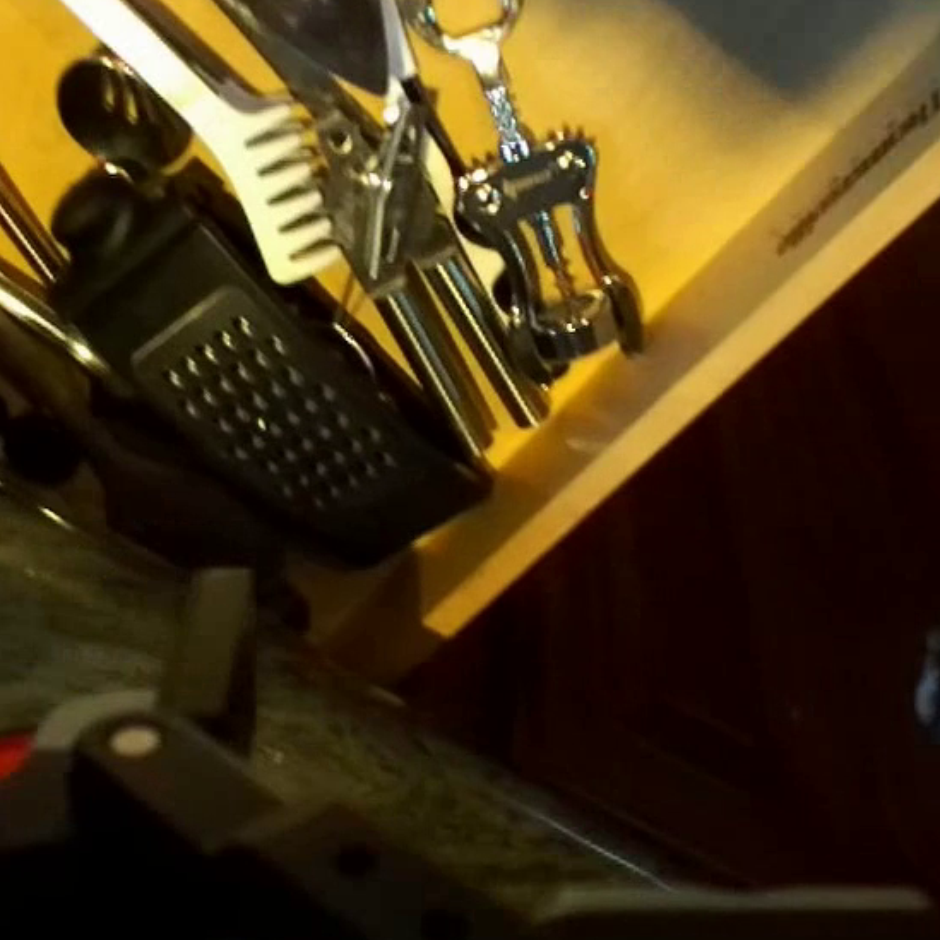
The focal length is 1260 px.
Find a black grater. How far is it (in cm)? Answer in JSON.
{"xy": [305, 427], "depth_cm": 57.8}
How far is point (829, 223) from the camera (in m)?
0.479
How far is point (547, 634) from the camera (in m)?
0.712
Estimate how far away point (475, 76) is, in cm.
51.3
